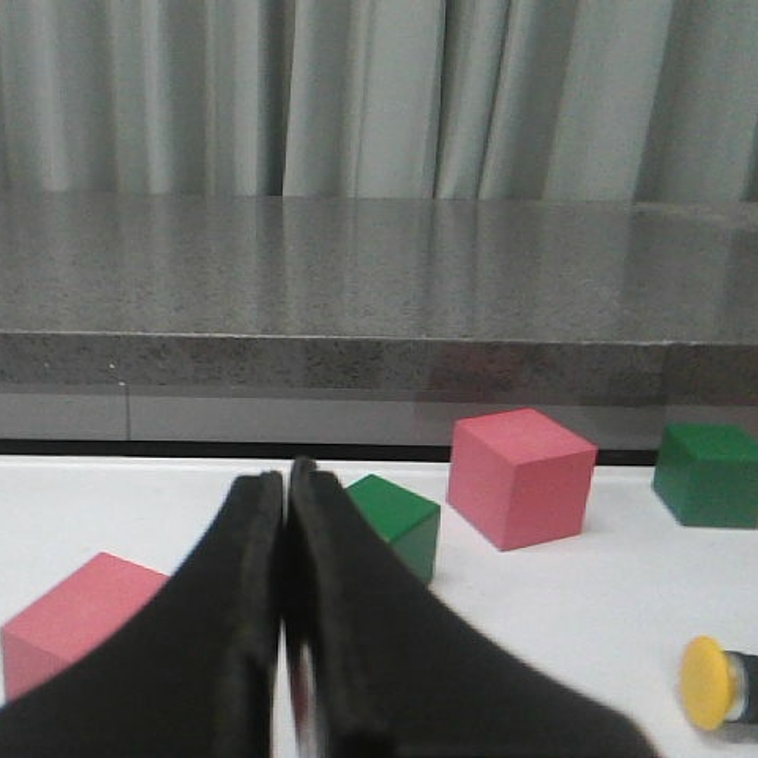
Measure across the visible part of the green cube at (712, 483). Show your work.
Real span ≈ 6.6 cm
Endpoints: (710, 526), (716, 425)
Span in pixels = √((716 - 710)² + (526 - 425)²) = 101 px
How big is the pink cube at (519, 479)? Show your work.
Real span ≈ 8.3 cm
Endpoints: (451, 473), (589, 486)
Span in pixels = √((589 - 451)² + (486 - 473)²) = 139 px
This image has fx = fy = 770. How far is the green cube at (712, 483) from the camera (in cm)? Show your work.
Depth = focal length · real span / span in pixels = 770 · 6.6 / 101 = 50.3 cm
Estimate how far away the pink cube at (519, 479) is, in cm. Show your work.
Depth = focal length · real span / span in pixels = 770 · 8.3 / 139 = 46.0 cm
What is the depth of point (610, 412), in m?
0.556
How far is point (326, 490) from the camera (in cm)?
11.4
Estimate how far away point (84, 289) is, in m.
0.636
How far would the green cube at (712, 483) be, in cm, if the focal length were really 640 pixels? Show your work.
Depth = focal length · real span / span in pixels = 640 · 6.6 / 101 = 41.8 cm
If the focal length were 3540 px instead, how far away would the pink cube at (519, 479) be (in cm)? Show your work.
Depth = focal length · real span / span in pixels = 3540 · 8.3 / 139 = 211.4 cm
